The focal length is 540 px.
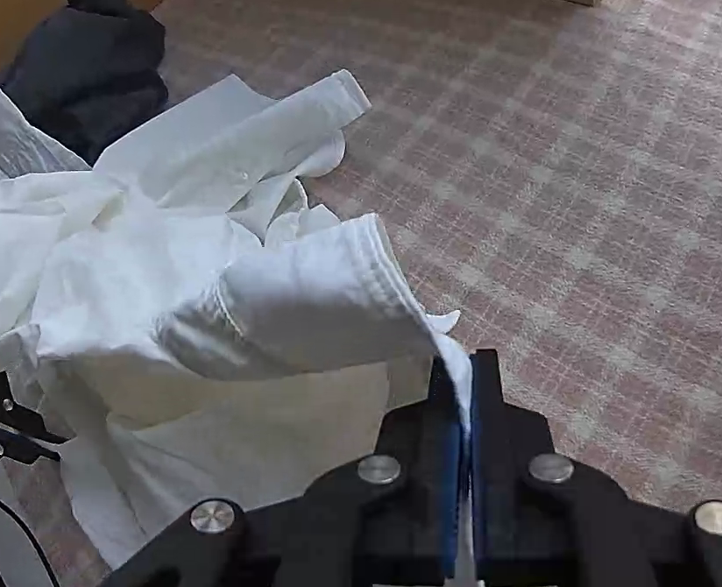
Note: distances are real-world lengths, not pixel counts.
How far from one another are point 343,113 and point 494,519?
299mm

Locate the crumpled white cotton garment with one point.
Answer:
(184,269)

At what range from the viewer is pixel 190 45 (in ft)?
1.732

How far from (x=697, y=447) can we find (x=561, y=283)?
11.0 centimetres

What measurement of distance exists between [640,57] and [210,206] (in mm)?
306

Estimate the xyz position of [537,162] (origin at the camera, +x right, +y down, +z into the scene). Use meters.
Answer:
(0.105, -0.078, 0.302)

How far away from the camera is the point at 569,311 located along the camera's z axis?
0.257 meters

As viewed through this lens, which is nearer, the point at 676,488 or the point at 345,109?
the point at 676,488

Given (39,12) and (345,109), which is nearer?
(345,109)

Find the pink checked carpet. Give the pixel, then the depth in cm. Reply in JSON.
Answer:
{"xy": [596, 181], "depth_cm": 28.1}

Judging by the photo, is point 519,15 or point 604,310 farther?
point 519,15

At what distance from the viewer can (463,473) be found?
3.35 inches

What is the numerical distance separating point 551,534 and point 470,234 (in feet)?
0.798

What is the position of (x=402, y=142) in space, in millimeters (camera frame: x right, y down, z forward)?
(26, -100, 346)

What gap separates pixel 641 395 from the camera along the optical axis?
0.740 feet

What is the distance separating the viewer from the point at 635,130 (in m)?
0.285

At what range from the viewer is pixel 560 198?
0.938 ft

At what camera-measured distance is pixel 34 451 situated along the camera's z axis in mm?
267

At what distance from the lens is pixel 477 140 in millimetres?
325
